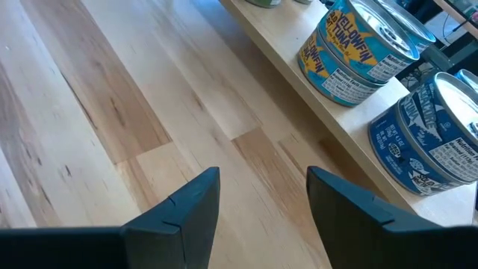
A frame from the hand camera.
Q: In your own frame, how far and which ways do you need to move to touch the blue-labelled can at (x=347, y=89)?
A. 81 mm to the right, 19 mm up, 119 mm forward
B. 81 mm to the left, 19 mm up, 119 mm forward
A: A. 81 mm to the right, 19 mm up, 119 mm forward
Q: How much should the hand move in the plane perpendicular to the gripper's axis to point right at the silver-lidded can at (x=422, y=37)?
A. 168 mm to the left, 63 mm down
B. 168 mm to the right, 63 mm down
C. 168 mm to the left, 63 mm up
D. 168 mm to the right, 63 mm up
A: D. 168 mm to the right, 63 mm up
